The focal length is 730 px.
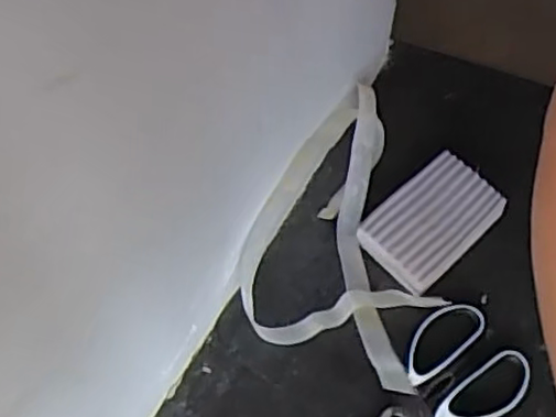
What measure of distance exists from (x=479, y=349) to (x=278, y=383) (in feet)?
0.51

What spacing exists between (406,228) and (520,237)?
4.52 inches

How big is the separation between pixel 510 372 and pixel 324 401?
0.14 meters

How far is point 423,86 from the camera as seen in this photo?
0.68 m

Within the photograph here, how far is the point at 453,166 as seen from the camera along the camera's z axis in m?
0.60

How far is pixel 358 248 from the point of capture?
0.60 m

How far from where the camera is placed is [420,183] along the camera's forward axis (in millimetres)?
595

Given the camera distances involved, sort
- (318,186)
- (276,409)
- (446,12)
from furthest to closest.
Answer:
1. (446,12)
2. (318,186)
3. (276,409)

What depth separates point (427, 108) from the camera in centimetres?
67.1

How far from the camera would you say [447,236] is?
0.58 m

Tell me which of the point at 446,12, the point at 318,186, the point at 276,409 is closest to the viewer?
the point at 276,409

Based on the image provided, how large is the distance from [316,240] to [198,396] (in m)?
0.16

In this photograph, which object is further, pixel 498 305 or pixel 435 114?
pixel 435 114

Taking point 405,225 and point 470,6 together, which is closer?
point 405,225

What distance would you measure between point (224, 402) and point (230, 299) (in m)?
0.08

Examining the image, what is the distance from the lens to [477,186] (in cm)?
59.6

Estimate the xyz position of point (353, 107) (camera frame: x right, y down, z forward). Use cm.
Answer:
(6.4, -8.6, 61.9)

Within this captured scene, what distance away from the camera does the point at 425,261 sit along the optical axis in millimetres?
569

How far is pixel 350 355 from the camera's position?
0.57 metres

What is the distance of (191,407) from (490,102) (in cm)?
37.6

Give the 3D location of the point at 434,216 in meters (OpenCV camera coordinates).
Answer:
(0.125, 0.006, 0.586)

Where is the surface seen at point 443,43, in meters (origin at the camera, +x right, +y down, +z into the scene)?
(0.292, -0.292, 1.296)

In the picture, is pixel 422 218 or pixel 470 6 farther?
pixel 470 6
